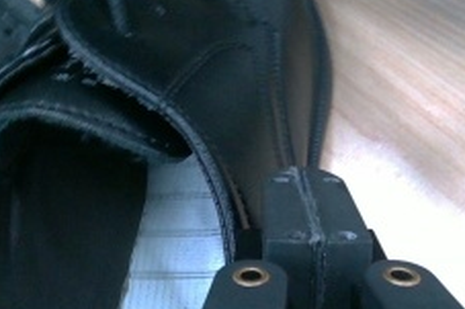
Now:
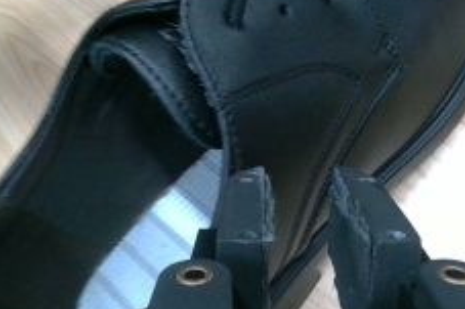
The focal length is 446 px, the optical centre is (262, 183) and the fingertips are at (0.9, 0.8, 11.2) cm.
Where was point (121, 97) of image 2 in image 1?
[27, 188]
